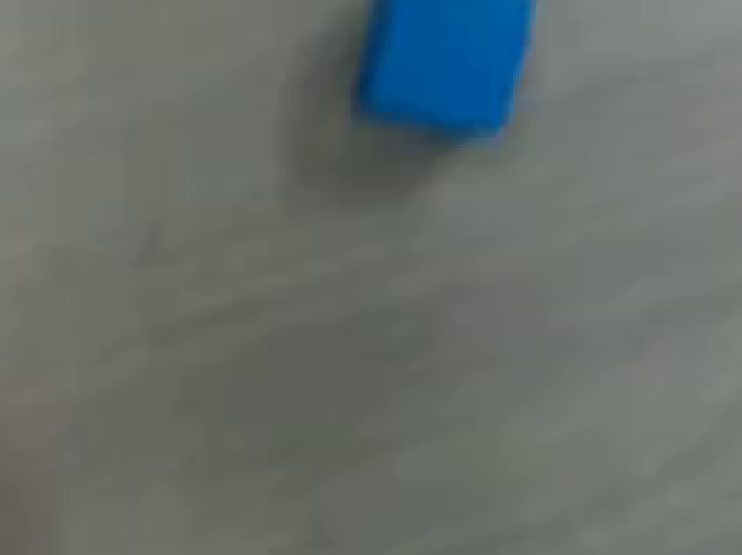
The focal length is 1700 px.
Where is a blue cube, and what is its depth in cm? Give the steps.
Location: (447, 51)
Endpoints: (370, 34), (519, 68)
Span in the image = sqrt((519 - 370)^2 + (68 - 34)^2) = 153 px
Real span ≈ 2.8 cm
Depth = focal length * real span / span in the image = 1700 * 2.8 / 153 = 31.1 cm
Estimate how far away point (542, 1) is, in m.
0.34
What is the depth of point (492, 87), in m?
0.31
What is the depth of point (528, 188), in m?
0.34
